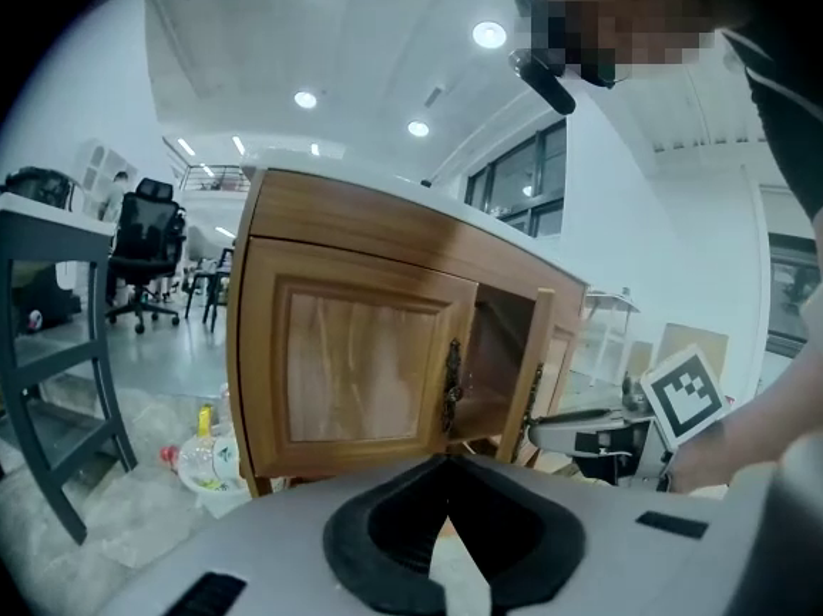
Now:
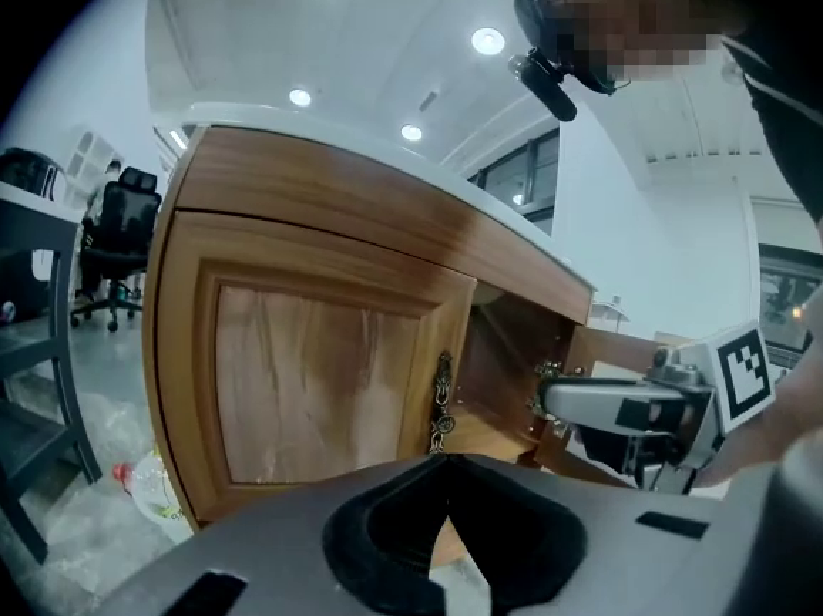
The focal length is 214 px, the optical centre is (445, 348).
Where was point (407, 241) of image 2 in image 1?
[425, 257]
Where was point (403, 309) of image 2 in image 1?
[423, 308]
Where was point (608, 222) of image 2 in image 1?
[617, 213]
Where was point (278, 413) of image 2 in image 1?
[331, 387]
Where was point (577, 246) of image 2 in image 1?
[586, 238]
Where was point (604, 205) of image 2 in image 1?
[613, 196]
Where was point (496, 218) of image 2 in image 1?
[494, 233]
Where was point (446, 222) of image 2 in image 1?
[454, 241]
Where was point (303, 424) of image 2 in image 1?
[349, 396]
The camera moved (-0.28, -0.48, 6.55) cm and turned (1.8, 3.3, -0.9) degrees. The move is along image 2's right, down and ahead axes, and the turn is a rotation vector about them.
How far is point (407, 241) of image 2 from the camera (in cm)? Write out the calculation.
Match in image 1: (425, 257)
Lens distortion: too large to triangulate
Depth by eye ≈ 17.5 cm
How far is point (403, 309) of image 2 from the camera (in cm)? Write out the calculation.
Match in image 1: (423, 308)
Lens distortion: small
With the camera's turn undone = (423, 308) rotated by (-1.8, -3.3, 0.9) degrees = (411, 314)
Shift in x = 411 − 403 = 8 px, too small to triangulate
Depth by eye ≈ 18.7 cm
